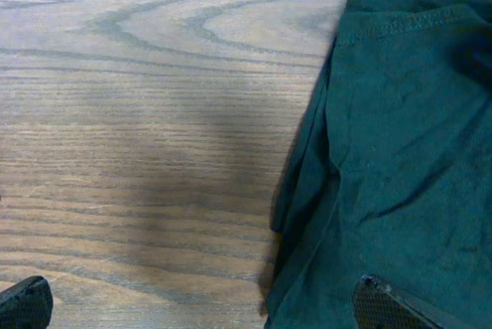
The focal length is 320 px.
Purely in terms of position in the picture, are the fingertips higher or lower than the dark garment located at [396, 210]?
lower
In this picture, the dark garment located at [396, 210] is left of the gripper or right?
right
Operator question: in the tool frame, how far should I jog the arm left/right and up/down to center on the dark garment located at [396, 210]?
right by 0.144 meters and down by 0.053 meters
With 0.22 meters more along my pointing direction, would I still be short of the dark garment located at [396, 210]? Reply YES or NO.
NO
